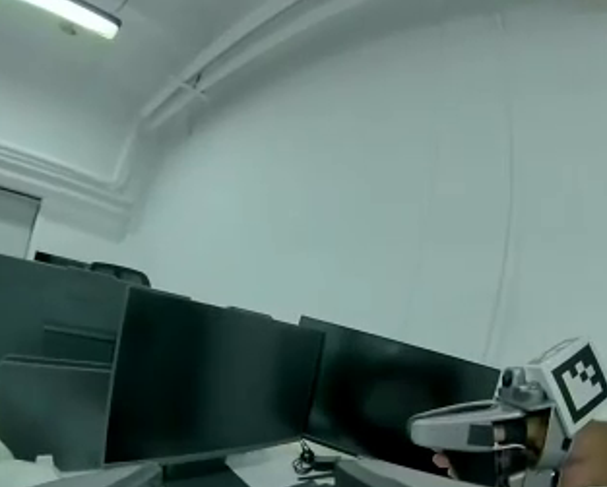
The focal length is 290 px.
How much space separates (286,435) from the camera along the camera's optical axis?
65.7cm

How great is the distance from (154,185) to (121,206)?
1.594ft

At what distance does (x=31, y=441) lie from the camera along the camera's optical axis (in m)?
0.316

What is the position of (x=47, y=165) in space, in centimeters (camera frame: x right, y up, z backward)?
(-230.2, 87.7, -216.1)

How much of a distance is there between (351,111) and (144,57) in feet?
7.474

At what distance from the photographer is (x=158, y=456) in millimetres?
388

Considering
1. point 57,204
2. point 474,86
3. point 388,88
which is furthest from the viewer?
point 57,204

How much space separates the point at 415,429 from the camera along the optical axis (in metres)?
0.238

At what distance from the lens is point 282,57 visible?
2207mm

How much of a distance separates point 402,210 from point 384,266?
23.4 cm

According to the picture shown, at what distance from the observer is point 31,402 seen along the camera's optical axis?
0.332m

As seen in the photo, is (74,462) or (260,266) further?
(260,266)

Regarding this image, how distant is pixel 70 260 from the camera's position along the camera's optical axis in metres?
2.383

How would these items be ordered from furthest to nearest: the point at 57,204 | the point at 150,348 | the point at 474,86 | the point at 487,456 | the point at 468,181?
the point at 57,204
the point at 474,86
the point at 468,181
the point at 150,348
the point at 487,456

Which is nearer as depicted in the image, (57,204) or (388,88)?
(388,88)

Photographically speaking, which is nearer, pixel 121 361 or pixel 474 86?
pixel 121 361

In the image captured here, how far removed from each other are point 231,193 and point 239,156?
11.72 inches

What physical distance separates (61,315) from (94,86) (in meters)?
3.252

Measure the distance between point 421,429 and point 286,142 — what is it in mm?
1741

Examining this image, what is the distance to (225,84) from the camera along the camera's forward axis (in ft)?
8.819

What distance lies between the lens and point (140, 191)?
9.987 feet

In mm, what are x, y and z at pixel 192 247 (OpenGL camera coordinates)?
(-800, -6, -2056)

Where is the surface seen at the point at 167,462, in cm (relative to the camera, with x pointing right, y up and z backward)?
(-24.5, -40.0, -40.0)
